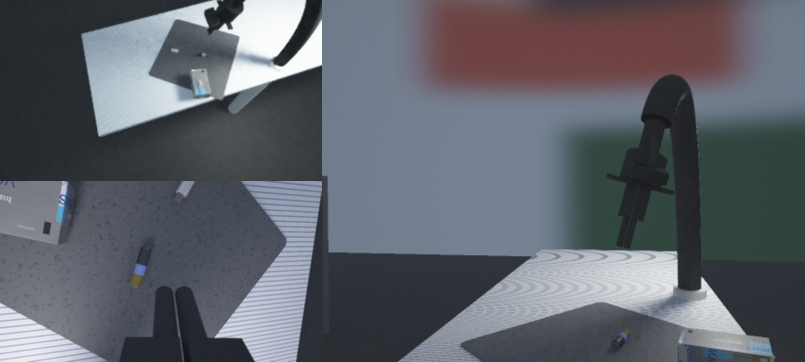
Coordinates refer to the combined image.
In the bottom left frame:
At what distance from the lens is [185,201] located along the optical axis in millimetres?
321

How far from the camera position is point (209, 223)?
341mm

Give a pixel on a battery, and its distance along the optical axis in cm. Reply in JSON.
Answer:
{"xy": [140, 267], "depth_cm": 30.3}

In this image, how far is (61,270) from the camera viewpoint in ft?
0.948

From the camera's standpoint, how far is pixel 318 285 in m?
1.436

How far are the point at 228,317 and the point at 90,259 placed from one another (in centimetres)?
29.1

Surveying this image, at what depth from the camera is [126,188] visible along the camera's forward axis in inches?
11.53

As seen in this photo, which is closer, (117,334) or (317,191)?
(117,334)

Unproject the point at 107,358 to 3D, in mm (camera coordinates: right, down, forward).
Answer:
(-95, 154, 334)

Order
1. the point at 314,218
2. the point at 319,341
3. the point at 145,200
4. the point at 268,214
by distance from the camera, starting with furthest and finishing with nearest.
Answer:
the point at 319,341
the point at 314,218
the point at 268,214
the point at 145,200

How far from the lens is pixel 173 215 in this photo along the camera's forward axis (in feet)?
1.051

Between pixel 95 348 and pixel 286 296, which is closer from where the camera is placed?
pixel 95 348

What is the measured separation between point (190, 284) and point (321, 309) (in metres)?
1.690

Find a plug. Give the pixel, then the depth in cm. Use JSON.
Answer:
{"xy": [182, 191], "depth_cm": 30.6}

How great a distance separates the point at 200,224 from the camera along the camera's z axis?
0.337m

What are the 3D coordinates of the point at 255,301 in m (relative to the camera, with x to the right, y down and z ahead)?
(0.203, 0.064, 0.404)

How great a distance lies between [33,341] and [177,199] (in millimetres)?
323

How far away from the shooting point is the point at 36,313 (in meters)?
0.290

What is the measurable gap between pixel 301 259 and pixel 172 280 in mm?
308

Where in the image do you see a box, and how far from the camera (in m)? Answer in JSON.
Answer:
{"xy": [37, 210], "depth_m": 0.221}
